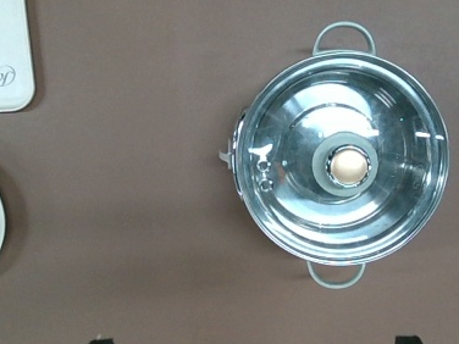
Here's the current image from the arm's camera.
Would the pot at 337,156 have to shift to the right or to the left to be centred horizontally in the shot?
Left.
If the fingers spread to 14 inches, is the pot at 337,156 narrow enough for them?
Yes.
